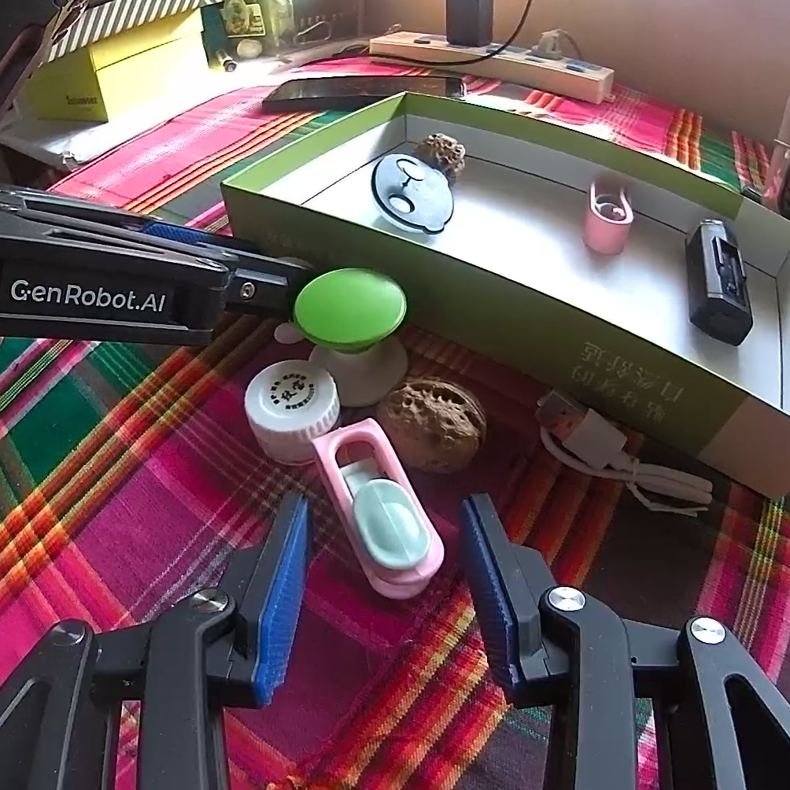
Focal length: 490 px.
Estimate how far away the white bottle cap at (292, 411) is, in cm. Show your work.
Physical size ≈ 2.6 cm
Opposite edges: (253, 431), (336, 390)
Size in the image = √((336 − 253)² + (431 − 390)²) = 93 px
Distance from the camera = focal length × physical size / size in the image = 490 × 2.6 / 93 = 13.7 cm
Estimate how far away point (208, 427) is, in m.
0.15
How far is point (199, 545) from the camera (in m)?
0.13
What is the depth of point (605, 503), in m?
0.13
